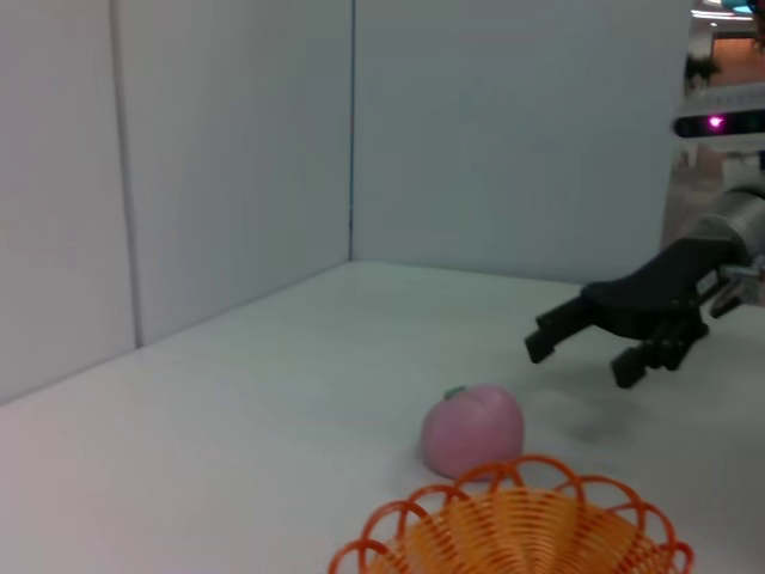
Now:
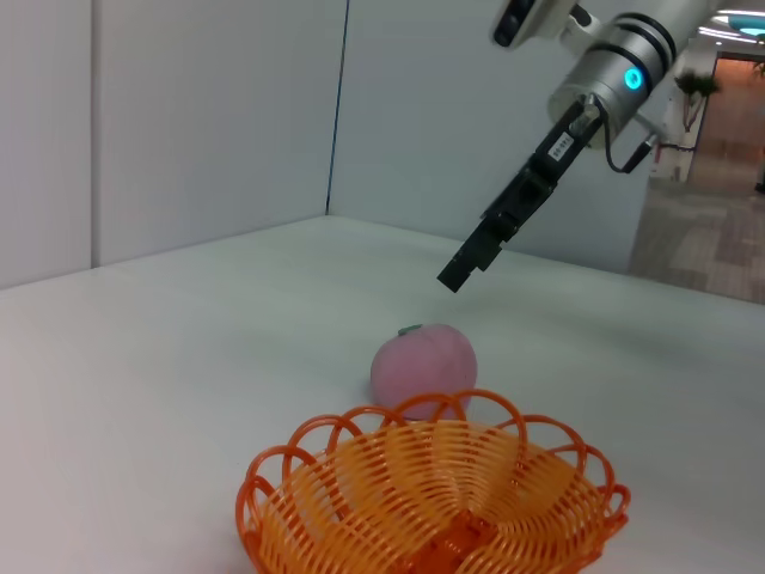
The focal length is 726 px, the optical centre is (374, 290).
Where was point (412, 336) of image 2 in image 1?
[460, 399]
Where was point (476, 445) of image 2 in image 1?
[536, 510]
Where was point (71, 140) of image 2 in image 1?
[108, 231]
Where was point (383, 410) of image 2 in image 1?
[444, 487]
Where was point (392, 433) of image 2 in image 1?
[455, 509]
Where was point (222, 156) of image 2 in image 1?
[248, 220]
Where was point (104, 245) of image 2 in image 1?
[147, 324]
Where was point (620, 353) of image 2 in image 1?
[659, 381]
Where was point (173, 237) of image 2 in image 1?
[209, 305]
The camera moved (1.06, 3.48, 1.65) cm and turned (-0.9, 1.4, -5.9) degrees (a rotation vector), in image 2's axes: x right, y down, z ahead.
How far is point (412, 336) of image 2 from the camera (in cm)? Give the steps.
Same point in image 1: (460, 399)
Lens distortion: small
Without the rotation = (460, 399) rotated by (0.9, -1.4, 5.9) degrees = (431, 394)
Disparity in y = 394 - 336 = 58 px
Pixels from centre = 394 - 290 = 104 px
Depth = (focal length * move down - pixels from centre * move ahead) / disparity = (726 * 3.48 - 104 * 1.65) / 58 = (2526.48 - 171.6) / 58 = 2354.88 / 58 = 40.6 cm
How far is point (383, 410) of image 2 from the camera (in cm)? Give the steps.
Same point in image 1: (444, 487)
Lens distortion: small
Without the rotation = (444, 487) rotated by (0.9, -1.4, 5.9) degrees = (406, 480)
Disparity in y = 480 - 410 = 70 px
Pixels from centre = 480 - 290 = 190 px
Depth = (focal length * move down - pixels from centre * move ahead) / disparity = (726 * 3.48 - 190 * 1.65) / 70 = (2526.48 - 313.5) / 70 = 2212.98 / 70 = 31.6 cm
